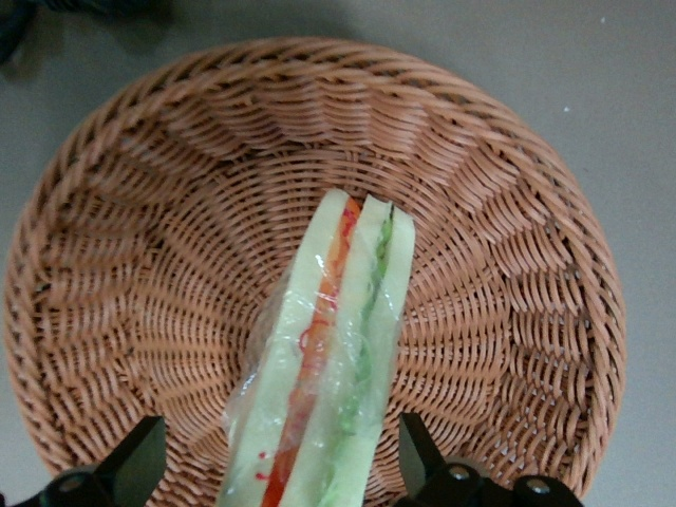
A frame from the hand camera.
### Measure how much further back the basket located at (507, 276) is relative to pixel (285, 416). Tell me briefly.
Estimated 5.5 cm.

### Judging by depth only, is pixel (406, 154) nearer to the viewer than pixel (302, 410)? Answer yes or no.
No

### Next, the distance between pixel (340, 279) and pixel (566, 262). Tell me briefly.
About 10.8 cm.

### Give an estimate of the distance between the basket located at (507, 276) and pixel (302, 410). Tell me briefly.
Close to 12.7 cm.

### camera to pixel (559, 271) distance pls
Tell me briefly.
Maybe 19.7 cm.

